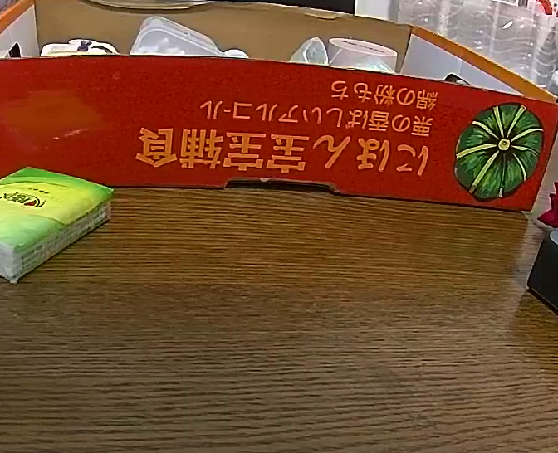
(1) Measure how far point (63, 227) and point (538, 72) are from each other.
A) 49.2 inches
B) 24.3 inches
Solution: B)
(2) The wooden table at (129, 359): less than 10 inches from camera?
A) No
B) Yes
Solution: B)
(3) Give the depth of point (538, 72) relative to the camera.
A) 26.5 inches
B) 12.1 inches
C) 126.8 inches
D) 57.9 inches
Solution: A)
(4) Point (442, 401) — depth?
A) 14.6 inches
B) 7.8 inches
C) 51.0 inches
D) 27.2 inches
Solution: B)
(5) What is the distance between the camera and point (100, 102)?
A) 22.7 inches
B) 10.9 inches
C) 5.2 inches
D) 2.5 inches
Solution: B)
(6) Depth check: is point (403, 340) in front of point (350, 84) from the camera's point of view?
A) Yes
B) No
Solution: A)
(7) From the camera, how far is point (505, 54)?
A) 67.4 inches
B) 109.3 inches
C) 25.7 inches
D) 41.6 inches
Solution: C)
